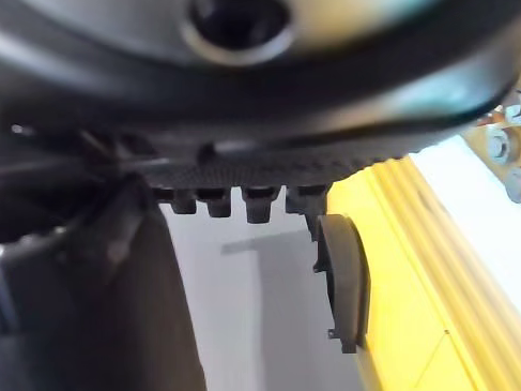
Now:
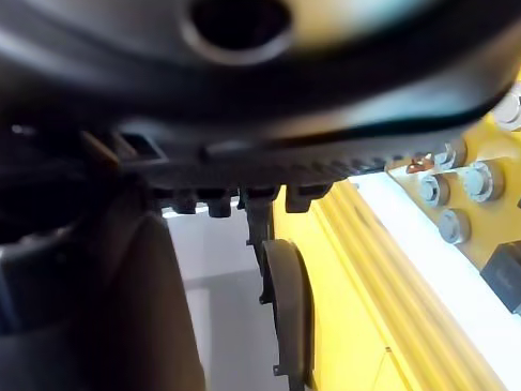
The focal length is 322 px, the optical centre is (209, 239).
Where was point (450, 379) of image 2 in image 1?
[504, 368]
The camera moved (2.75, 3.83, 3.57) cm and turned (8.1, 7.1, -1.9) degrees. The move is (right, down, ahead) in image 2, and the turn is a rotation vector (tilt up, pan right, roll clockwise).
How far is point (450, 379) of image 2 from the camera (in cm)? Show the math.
In image 1: (504, 368)
Lens distortion: small
With the camera's turn undone = (504, 368) rotated by (-8.1, -7.1, 1.9) degrees = (449, 417)
Shift in y = 417 - 379 = 38 px
Pixels from centre = 417 - 239 = 178 px
Depth = (focal length * move down - pixels from centre * move ahead) / shift = (322 * 3.83 - 178 * 3.57) / 38 = (1233.26 - 635.46) / 38 = 597.8 / 38 = 15.7 cm
